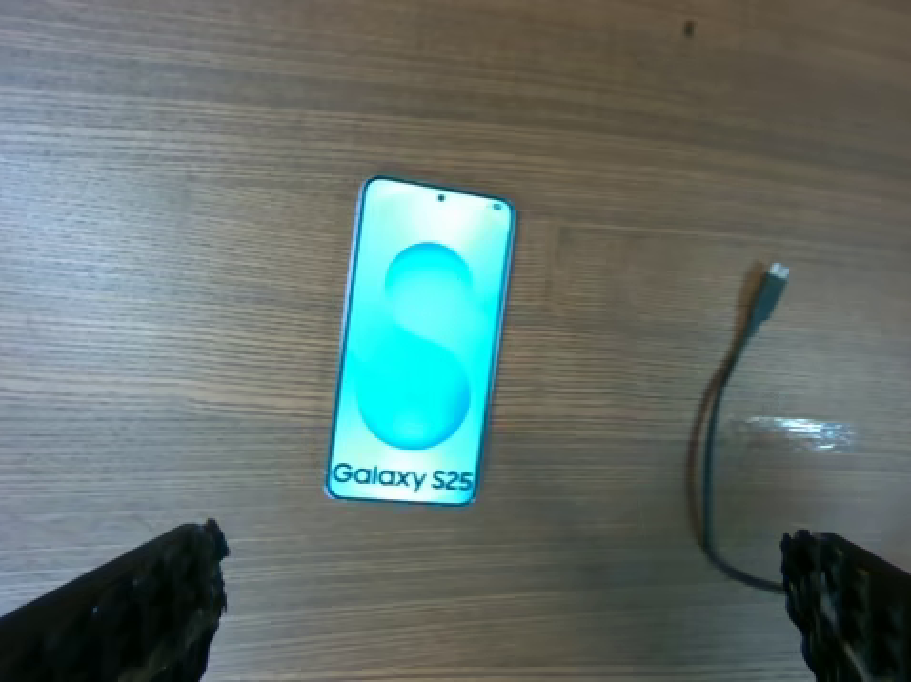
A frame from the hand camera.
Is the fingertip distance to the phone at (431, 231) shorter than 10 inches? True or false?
True

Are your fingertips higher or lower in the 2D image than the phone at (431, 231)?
Lower

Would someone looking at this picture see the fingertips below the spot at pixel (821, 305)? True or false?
True

